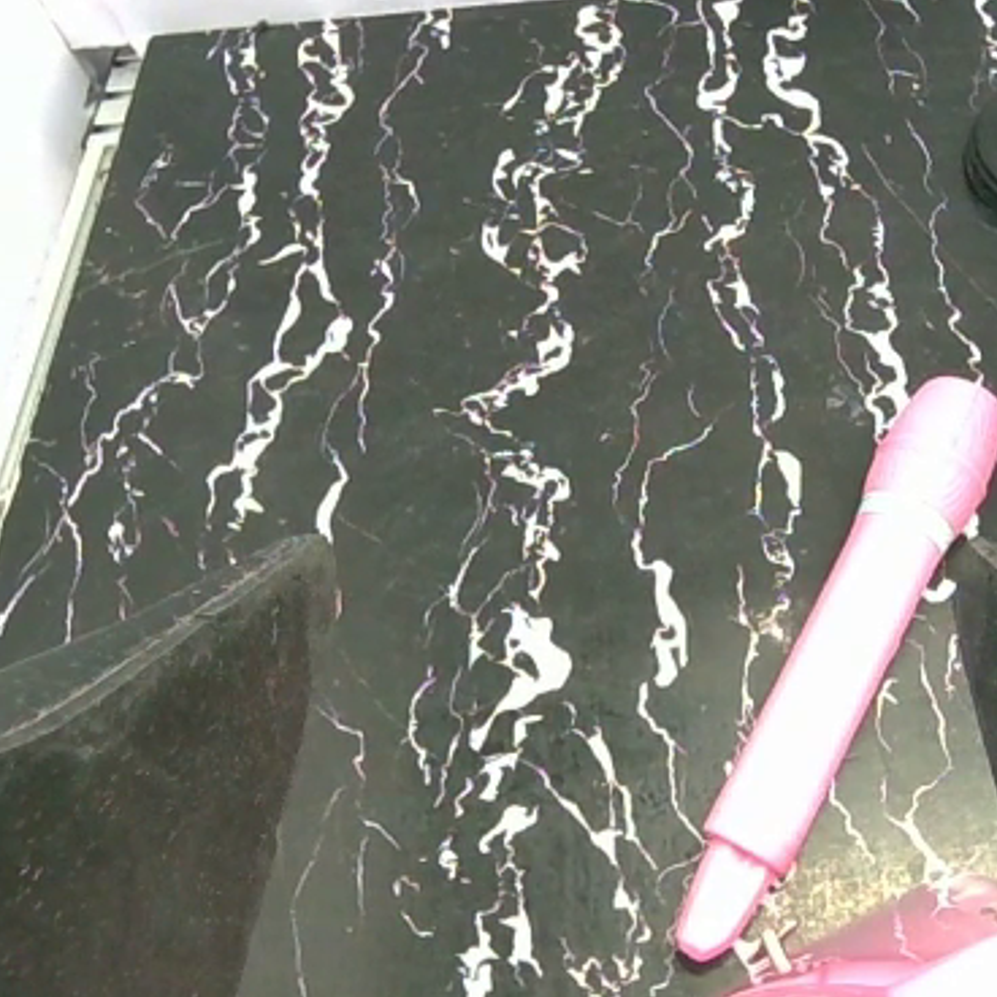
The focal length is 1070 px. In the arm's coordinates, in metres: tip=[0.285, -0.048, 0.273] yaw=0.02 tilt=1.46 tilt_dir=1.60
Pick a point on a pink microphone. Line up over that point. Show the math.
Pink microphone: pixel (927, 483)
Spot straight below the gripper: (682, 895)
Gap right in the image ≈ 0.094 m
Gap up in the image ≈ 0.140 m
Image right, in the arm's axes = (cos(yaw), sin(yaw)) = (cos(0.02), sin(0.02)) = (1.000, 0.020)
Image up, in the arm's axes = (-sin(yaw), cos(yaw)) = (-0.020, 1.000)
Move = gap right × image right + gap up × image up = 0.094 × (1.000, 0.020) + 0.140 × (-0.020, 1.000) = (0.091, 0.142) m
Goal = tip + move = (0.285, -0.048) + (0.091, 0.142) = (0.376, 0.094) m
Length of the move = √(0.091² + 0.142²) = 0.169 m
Lined up already (within 0.02 m)? 0.169 ≥ 0.02, so no
